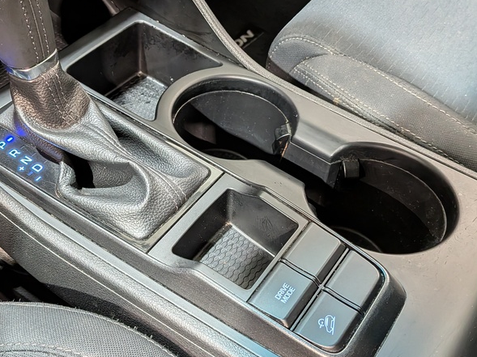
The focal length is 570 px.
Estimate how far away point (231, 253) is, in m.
0.360
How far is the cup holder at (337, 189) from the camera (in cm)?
42.4
